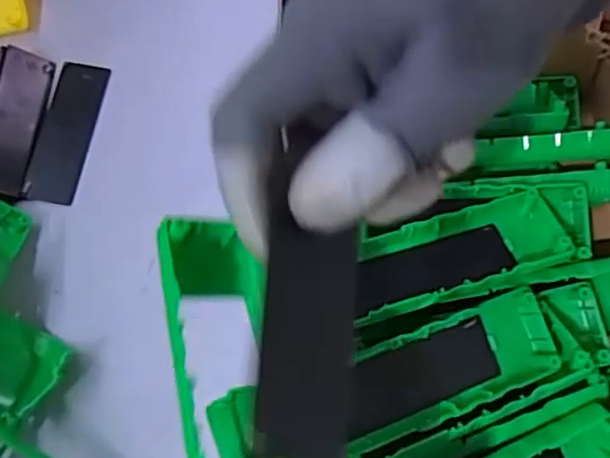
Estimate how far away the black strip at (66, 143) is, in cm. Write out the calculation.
Edges: (87, 65), (45, 202)
True size ≈ 8.7 cm
Apparent size = √((87 − 45)² + (202 − 65)²) = 143 px
Focal length ≈ 640 px
Distance = focal length × true size / apparent size = 640 × 8.7 / 143 = 38.9 cm
